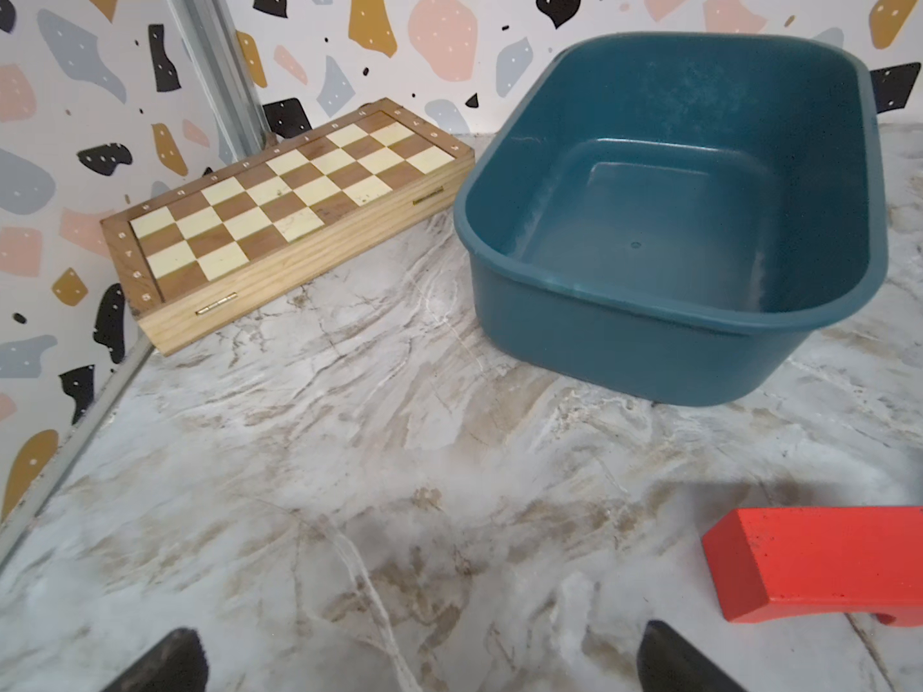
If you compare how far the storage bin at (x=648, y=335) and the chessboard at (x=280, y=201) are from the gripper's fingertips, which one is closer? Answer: storage bin
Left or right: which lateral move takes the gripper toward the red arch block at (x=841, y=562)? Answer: right
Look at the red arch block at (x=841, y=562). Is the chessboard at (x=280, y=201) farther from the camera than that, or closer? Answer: farther
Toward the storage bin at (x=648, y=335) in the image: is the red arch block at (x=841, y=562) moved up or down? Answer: up
